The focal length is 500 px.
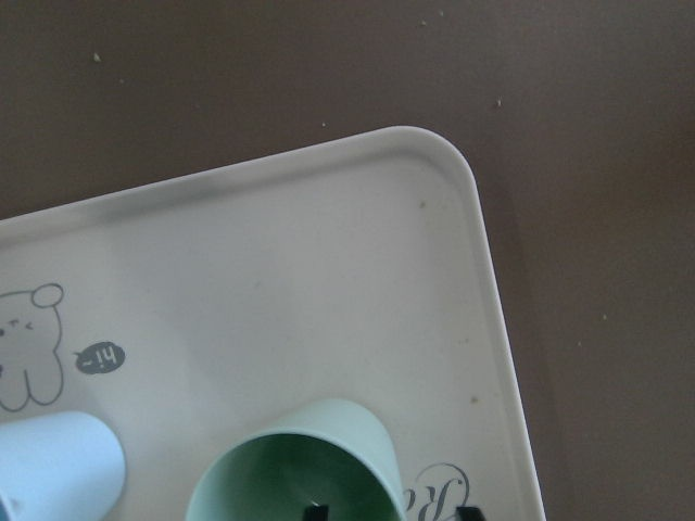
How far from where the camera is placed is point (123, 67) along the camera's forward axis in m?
0.265

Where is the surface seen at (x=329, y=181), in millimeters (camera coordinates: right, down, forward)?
(-9, -38, 247)

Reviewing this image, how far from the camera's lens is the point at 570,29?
23.3 centimetres

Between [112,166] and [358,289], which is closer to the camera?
[358,289]

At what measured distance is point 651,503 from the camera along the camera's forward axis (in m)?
0.225

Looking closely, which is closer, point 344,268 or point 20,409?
point 344,268

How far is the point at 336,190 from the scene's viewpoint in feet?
0.808

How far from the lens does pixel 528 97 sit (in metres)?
0.236

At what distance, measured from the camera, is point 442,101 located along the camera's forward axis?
0.241 meters

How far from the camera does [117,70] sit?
26.6cm

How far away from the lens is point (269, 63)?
25.4cm

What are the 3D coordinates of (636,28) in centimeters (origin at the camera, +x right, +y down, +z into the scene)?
(13.2, -10.6, 22.9)

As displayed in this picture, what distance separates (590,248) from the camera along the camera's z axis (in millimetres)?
230

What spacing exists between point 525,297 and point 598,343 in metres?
0.038

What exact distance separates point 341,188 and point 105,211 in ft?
0.407

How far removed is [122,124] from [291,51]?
0.098m

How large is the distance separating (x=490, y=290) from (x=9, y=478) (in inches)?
8.32

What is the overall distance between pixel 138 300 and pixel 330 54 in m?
0.159

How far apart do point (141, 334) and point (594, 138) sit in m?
0.242

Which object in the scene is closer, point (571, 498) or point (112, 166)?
point (571, 498)

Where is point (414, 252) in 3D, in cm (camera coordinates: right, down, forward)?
(3.1, -0.3, 24.0)
